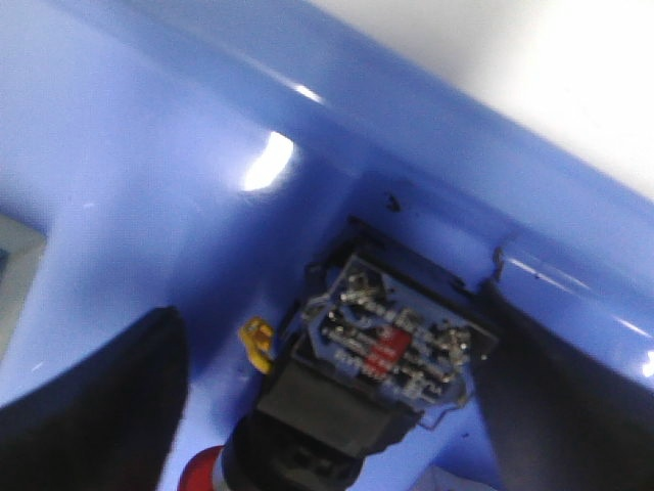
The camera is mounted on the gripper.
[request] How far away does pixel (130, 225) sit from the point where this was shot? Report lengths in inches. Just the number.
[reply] 4.7
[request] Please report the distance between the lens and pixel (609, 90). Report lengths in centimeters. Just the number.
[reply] 11.3
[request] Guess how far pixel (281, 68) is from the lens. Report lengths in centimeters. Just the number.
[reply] 8.4
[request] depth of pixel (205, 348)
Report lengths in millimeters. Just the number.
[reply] 130
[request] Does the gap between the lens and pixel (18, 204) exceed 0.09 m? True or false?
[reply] True.
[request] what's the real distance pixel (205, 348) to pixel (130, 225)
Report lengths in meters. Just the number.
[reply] 0.037
